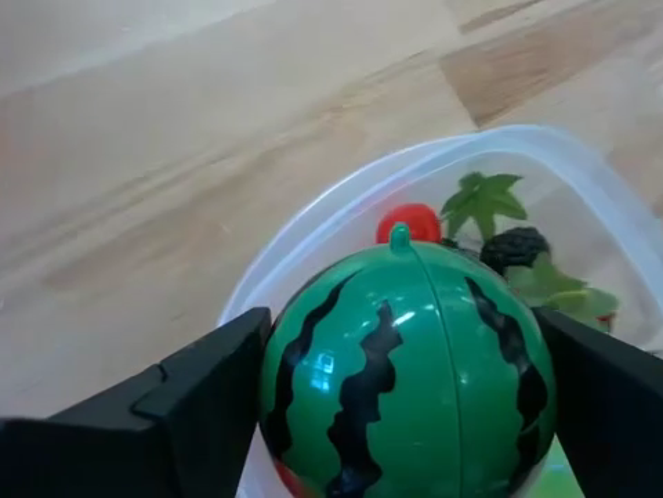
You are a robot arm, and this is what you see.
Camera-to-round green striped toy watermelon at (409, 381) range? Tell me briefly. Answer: Around 0.073 m.
